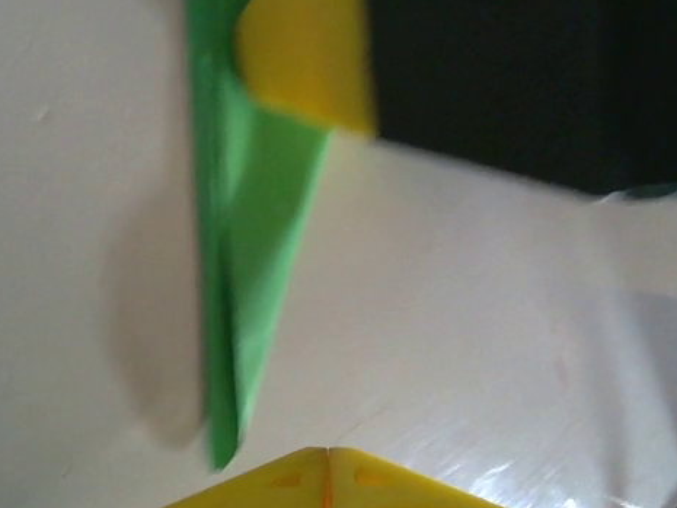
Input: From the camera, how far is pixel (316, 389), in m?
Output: 0.134
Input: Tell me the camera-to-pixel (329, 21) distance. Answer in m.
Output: 0.084
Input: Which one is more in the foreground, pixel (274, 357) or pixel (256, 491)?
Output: pixel (256, 491)
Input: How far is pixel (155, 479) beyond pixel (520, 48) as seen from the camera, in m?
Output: 0.036
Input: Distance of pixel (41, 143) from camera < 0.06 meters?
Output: No.
